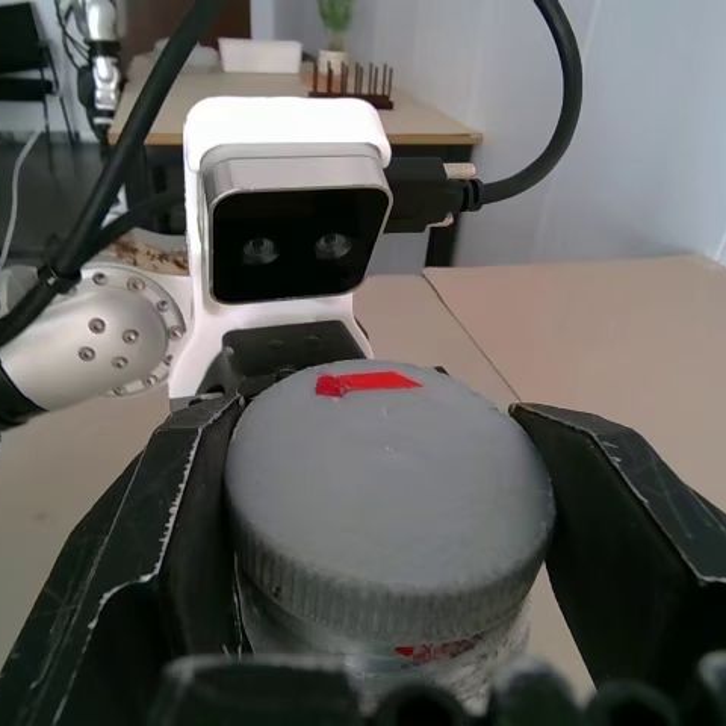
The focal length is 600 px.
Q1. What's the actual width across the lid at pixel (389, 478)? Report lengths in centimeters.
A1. 4.3 centimeters wide.

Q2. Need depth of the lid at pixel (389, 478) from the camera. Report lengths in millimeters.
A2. The camera is 81 millimeters from the lid at pixel (389, 478).

